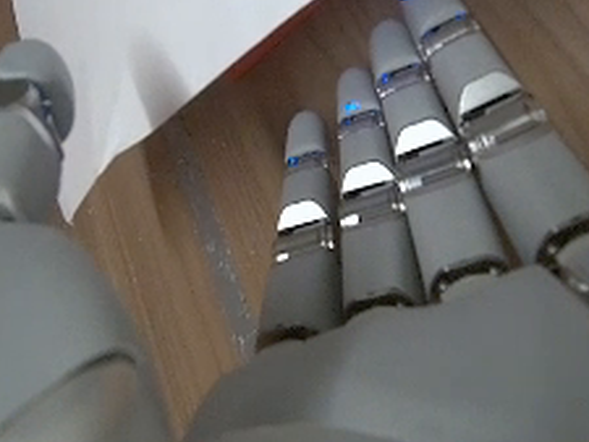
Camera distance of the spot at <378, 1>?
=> 22.5 cm
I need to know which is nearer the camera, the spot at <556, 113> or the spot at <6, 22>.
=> The spot at <556, 113>
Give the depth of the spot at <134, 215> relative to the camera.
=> 34.9 cm
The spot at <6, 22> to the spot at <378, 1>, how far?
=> 39.4 cm
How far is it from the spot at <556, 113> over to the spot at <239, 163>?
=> 14.8 cm
